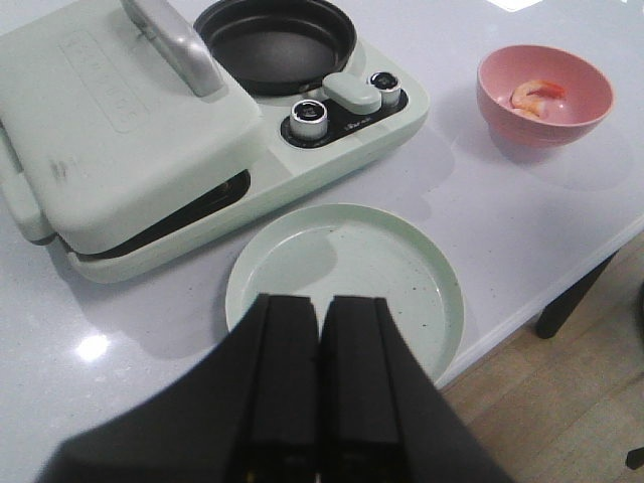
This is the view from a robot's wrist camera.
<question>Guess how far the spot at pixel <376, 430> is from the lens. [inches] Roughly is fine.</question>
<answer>Maybe 3 inches.</answer>
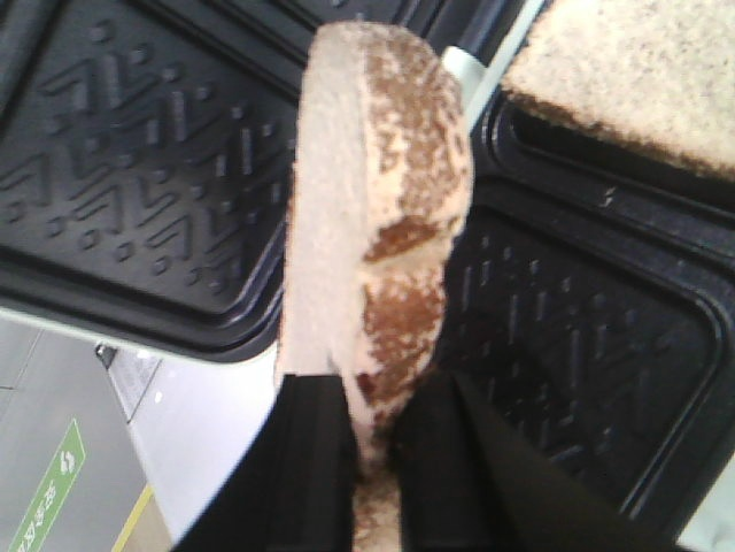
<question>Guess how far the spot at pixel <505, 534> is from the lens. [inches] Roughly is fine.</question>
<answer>Maybe 3 inches.</answer>
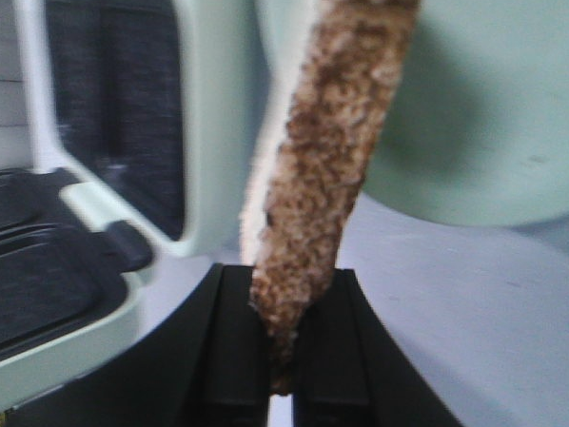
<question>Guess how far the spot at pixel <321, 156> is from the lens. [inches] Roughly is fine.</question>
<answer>Maybe 3 inches.</answer>
